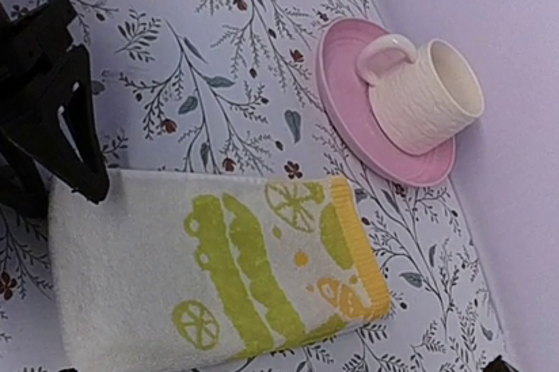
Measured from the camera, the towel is 278 millimetres away.
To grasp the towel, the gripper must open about 120 millimetres.
